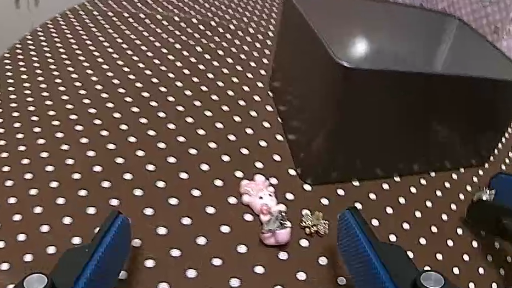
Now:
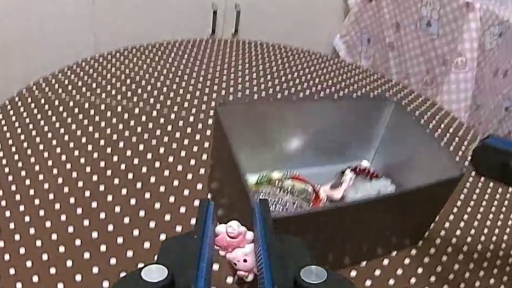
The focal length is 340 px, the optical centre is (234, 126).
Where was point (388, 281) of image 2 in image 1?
[457, 196]
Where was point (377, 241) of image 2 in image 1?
[450, 143]
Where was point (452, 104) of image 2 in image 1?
hidden
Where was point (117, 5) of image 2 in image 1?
out of view
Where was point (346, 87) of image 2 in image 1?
hidden
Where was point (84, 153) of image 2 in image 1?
[137, 52]
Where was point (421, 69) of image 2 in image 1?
hidden
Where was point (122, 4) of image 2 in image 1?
out of view
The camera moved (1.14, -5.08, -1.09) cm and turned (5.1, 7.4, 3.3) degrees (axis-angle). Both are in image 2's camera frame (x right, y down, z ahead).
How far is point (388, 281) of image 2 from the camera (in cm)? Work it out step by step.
In image 1: (457, 196)
Lens distortion: too large to triangulate
Depth ≈ 18.4 cm
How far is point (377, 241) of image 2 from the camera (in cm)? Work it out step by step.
In image 1: (450, 143)
Lens distortion: too large to triangulate
Depth ≈ 18.2 cm
